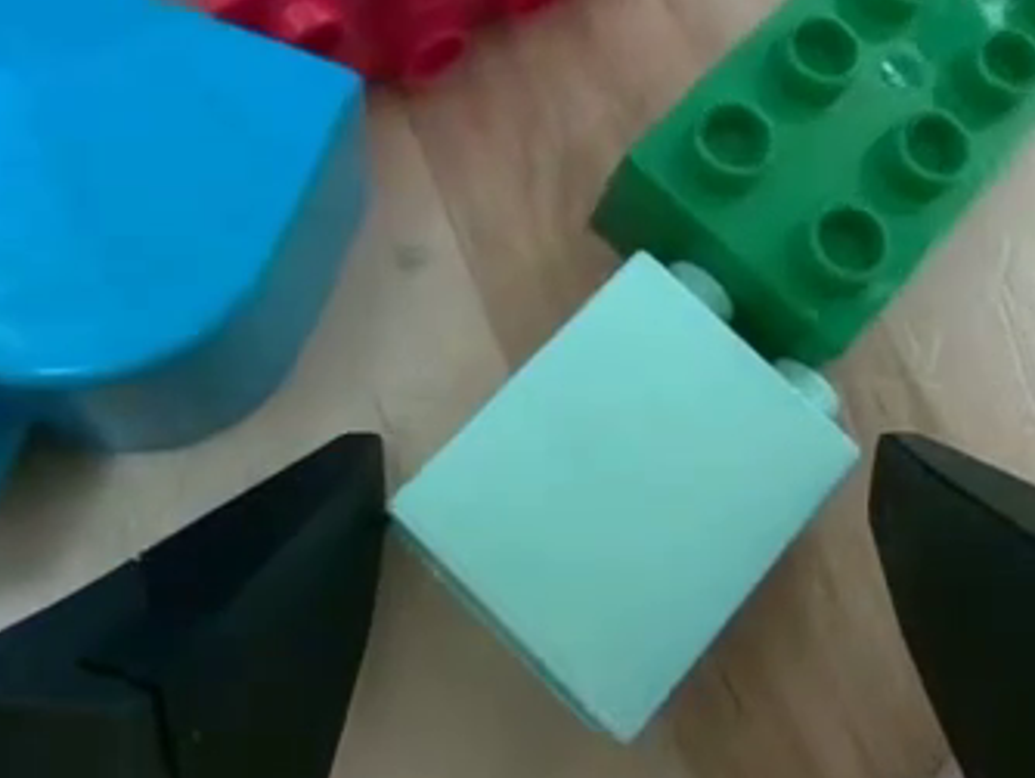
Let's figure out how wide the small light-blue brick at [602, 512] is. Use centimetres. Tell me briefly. 3.5 centimeters
